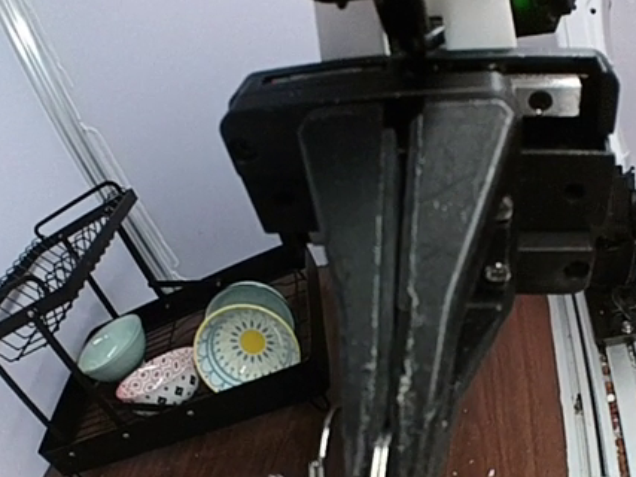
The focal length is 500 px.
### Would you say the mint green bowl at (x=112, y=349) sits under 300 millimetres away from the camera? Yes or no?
No.

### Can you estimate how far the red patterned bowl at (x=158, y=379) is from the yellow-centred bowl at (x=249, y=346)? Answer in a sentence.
The actual distance between the yellow-centred bowl at (x=249, y=346) and the red patterned bowl at (x=158, y=379) is close to 123 millimetres.

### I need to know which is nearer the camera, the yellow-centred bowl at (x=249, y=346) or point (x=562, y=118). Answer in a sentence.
Between the yellow-centred bowl at (x=249, y=346) and point (x=562, y=118), the one that comes first in depth is point (x=562, y=118).

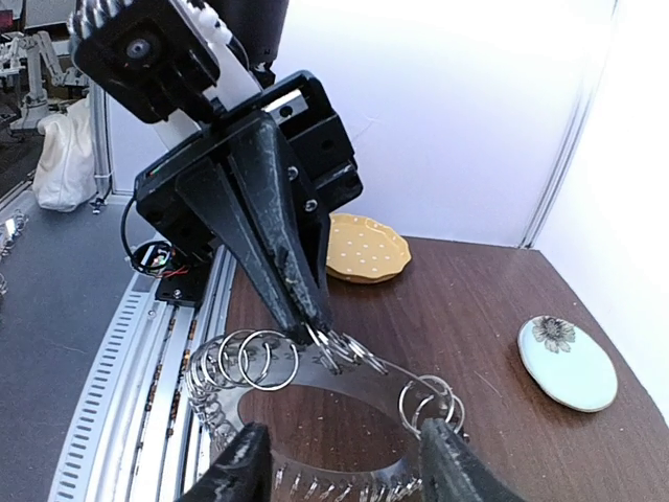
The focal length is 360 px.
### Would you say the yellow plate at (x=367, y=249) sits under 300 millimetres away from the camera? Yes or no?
No.

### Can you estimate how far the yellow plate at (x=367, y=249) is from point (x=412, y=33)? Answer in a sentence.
The actual distance between point (x=412, y=33) and the yellow plate at (x=367, y=249) is close to 410 millimetres.

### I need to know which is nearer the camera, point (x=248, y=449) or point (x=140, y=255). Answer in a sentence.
Between point (x=248, y=449) and point (x=140, y=255), the one that comes first in depth is point (x=248, y=449).

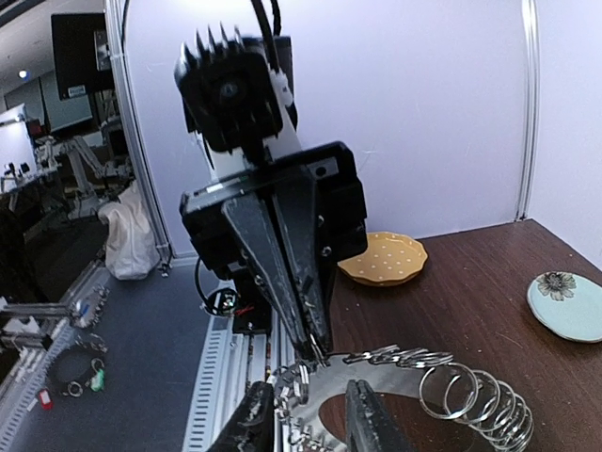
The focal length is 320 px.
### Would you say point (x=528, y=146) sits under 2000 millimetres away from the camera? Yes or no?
Yes.

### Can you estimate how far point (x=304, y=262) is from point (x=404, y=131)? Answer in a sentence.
The actual distance between point (x=404, y=131) and point (x=304, y=262) is close to 672 millimetres.

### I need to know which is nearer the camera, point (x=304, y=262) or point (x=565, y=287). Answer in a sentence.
Between point (x=304, y=262) and point (x=565, y=287), the one that comes first in depth is point (x=304, y=262).

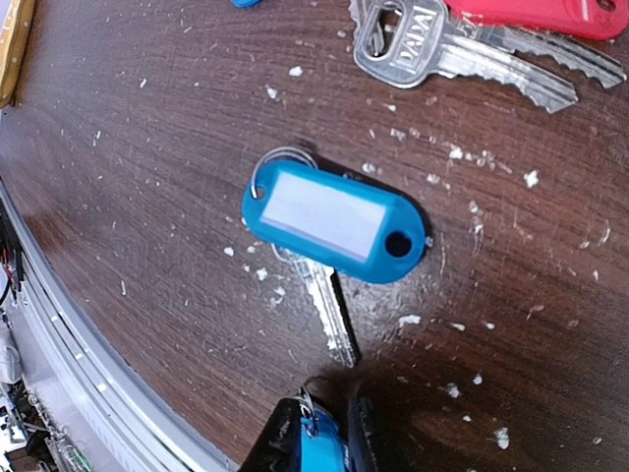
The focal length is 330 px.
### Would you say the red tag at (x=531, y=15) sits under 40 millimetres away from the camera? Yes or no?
No.

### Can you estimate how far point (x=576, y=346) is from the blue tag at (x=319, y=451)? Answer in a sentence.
The actual distance between the blue tag at (x=319, y=451) and point (x=576, y=346) is close to 85 millimetres.

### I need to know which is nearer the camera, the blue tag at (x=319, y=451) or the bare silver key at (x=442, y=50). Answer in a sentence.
Between the blue tag at (x=319, y=451) and the bare silver key at (x=442, y=50), the one that comes first in depth is the bare silver key.

